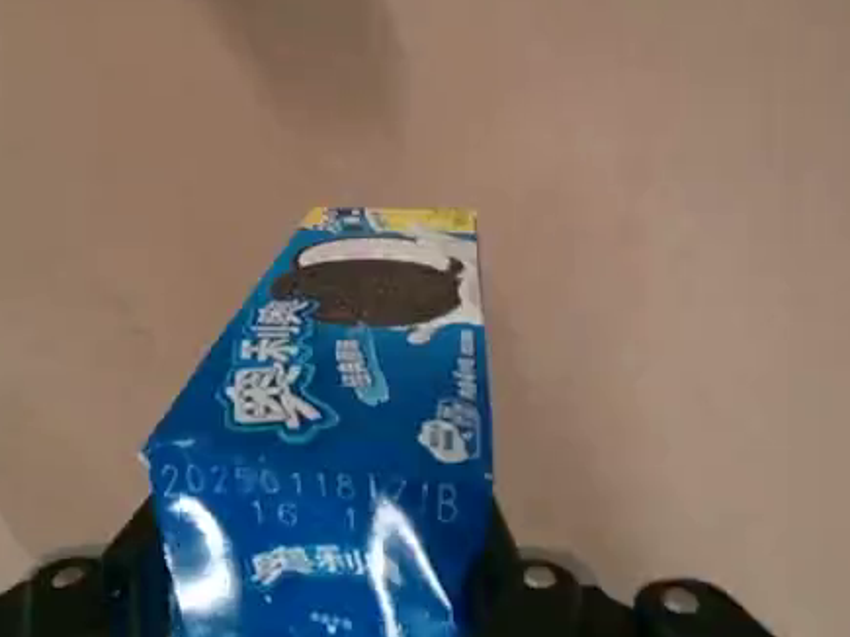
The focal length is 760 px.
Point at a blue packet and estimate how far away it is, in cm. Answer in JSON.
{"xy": [321, 452], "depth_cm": 11.7}
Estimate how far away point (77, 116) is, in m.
0.443
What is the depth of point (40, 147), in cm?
45.3
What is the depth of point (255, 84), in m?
0.422
